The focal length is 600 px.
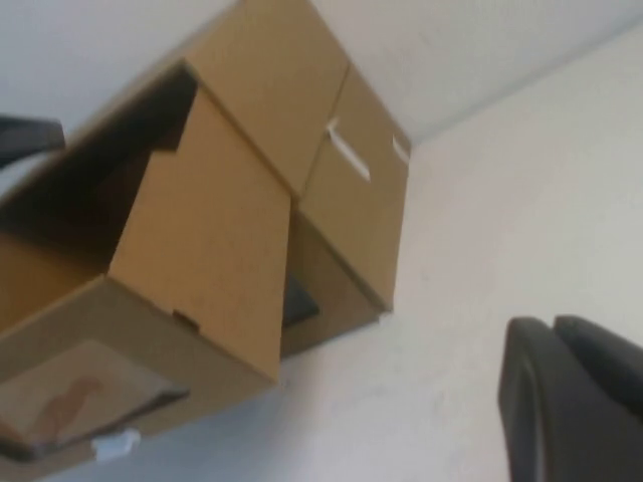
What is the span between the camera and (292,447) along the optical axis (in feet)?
1.635

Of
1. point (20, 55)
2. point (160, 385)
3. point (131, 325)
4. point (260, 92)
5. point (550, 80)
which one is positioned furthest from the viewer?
point (20, 55)

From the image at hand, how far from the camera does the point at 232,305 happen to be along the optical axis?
366 mm

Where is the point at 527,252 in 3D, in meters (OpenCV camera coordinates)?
(0.178, -0.001, 0.503)

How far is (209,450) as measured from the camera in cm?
57.5

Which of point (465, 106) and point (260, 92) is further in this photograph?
point (465, 106)

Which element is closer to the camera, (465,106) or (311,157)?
(311,157)

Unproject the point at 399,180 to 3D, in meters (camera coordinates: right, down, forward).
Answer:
(0.106, -0.091, 0.739)

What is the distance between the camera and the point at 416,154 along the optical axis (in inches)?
32.17

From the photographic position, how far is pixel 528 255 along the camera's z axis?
0.498 meters

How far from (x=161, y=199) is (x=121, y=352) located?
9.1cm

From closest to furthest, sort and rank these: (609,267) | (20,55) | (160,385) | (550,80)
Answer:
(160,385) → (609,267) → (550,80) → (20,55)

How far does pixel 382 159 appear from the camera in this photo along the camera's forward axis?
2.353 ft

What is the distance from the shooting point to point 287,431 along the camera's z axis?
519mm

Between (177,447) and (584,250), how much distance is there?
1.393 ft

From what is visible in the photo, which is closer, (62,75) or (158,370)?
(158,370)

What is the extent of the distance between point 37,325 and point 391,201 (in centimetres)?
44.0

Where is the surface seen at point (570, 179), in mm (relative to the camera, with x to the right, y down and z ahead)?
(231, -68, 549)

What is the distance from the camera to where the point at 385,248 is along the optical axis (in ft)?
2.002

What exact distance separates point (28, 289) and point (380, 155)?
408 millimetres

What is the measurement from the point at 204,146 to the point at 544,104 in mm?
453

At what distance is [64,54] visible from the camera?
83.2 cm

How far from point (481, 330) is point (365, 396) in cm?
10.6
